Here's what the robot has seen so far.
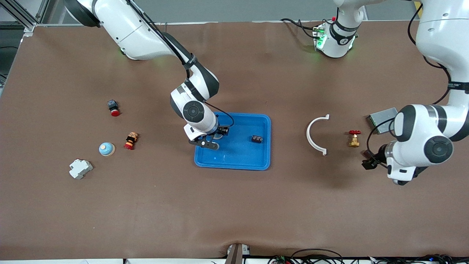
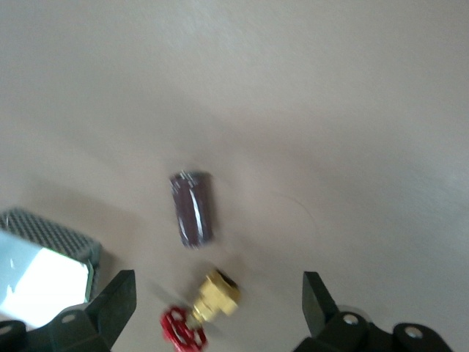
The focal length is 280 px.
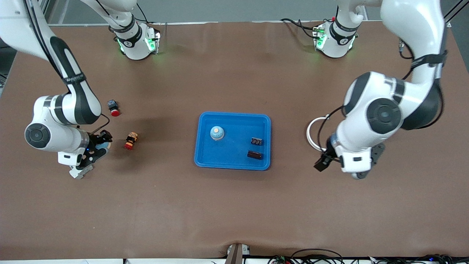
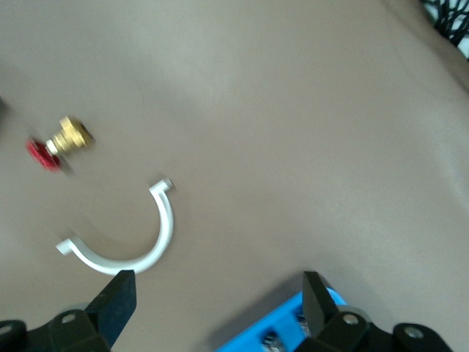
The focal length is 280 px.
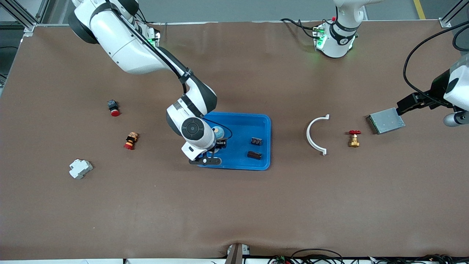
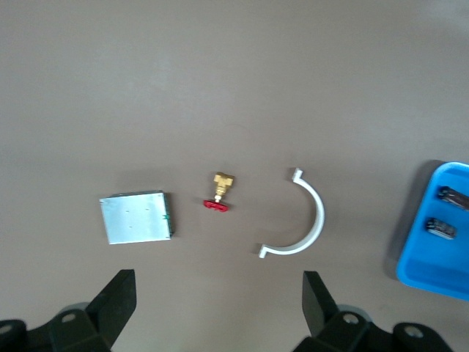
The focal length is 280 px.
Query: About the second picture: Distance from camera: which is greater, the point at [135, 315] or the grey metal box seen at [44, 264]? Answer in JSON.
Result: {"value": "point at [135, 315]"}
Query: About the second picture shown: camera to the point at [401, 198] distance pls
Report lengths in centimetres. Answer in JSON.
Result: {"value_cm": 22.8}
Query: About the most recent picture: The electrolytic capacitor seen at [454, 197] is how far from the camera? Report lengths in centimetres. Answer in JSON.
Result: {"value_cm": 52.9}
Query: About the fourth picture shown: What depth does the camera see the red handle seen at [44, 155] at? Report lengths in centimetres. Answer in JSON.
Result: {"value_cm": 39.0}
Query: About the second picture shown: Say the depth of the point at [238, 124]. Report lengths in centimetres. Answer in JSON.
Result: {"value_cm": 23.7}
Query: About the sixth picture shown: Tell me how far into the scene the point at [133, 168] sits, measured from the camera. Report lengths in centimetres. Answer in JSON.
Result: {"value_cm": 58.9}
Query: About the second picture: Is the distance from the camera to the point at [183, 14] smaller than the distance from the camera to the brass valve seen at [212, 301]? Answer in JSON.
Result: {"value": true}
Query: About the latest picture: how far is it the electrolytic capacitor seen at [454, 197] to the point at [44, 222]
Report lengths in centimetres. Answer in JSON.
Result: {"value_cm": 84.0}
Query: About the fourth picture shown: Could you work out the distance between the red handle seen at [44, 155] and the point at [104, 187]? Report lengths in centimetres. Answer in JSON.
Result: {"value_cm": 9.0}
